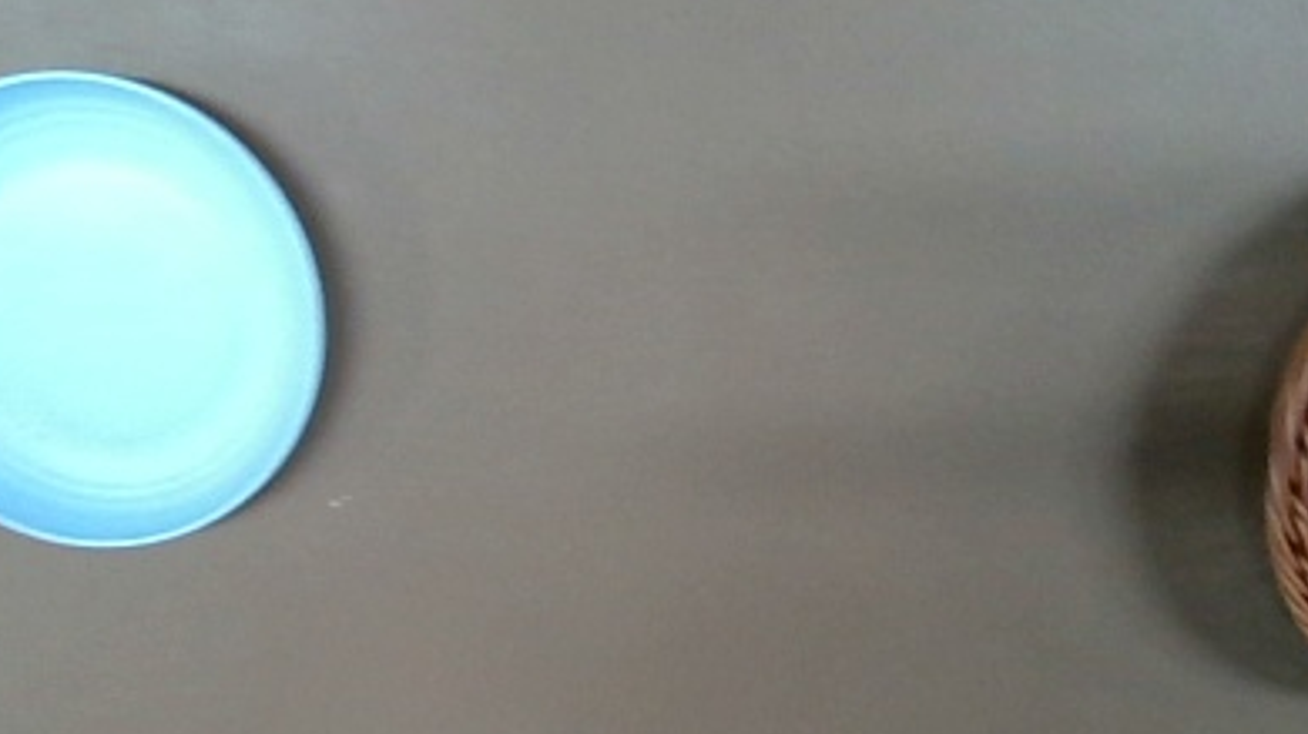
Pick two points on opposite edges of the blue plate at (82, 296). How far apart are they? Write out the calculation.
Real span ~ 19.8 cm
Edges: (82, 75), (82, 544)
Apparent span = 544 - 75 = 469 px
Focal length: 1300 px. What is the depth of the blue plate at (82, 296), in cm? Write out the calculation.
Distance from the camera = focal length * real span / apparent span = 1300 * 19.8 / 469 = 54.9 cm
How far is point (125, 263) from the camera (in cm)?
55.0
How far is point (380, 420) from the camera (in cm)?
57.3
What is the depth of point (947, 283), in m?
0.552
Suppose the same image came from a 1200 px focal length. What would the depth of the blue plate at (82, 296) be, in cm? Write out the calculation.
Distance from the camera = focal length * real span / apparent span = 1200 * 19.8 / 469 = 50.7 cm
